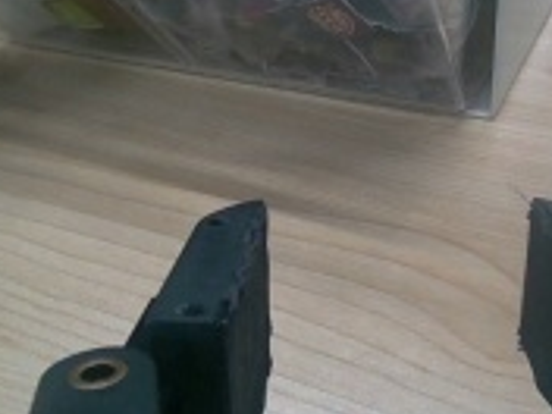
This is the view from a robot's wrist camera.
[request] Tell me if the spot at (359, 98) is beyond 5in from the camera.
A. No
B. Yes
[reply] B
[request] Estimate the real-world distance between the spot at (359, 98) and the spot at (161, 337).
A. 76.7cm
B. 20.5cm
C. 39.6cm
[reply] B
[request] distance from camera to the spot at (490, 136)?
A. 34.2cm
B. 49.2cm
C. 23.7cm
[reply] C
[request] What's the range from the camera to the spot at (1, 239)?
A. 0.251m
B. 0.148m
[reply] A
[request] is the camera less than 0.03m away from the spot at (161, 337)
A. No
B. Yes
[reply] A
